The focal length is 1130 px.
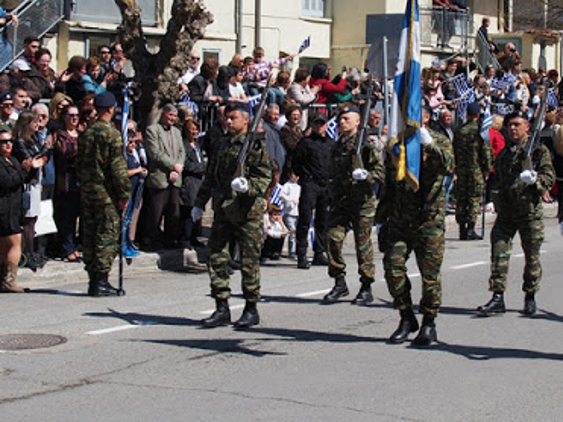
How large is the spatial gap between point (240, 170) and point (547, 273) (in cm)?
532

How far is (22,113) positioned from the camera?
12787mm

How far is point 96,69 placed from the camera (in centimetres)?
1633

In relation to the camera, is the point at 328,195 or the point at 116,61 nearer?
the point at 328,195

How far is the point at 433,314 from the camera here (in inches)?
360

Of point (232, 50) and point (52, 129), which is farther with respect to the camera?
point (232, 50)

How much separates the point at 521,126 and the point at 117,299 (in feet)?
14.6

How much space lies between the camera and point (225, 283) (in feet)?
32.5

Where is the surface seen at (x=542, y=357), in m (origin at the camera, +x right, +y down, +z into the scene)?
(2.05, 1.15, 8.79)

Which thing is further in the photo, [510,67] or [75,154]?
[510,67]

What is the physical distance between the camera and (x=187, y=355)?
8.91 meters

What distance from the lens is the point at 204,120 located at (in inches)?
695

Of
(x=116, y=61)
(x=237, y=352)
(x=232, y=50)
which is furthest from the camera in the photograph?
(x=232, y=50)

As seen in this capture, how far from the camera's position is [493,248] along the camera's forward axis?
10.7m

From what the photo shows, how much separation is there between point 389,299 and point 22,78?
6462mm

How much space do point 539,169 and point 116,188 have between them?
421cm

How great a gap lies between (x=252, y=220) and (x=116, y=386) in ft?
7.92

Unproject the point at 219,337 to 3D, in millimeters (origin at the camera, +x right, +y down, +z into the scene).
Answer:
(-526, 1076, 9644)

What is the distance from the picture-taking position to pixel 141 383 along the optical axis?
315 inches

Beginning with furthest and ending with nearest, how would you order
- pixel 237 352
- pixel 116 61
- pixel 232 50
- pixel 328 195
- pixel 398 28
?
pixel 232 50 → pixel 398 28 → pixel 116 61 → pixel 328 195 → pixel 237 352

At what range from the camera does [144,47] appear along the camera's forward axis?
649 inches

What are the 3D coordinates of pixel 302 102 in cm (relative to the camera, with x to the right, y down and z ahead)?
(35, -179, 1859)

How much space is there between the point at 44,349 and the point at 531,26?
2901cm
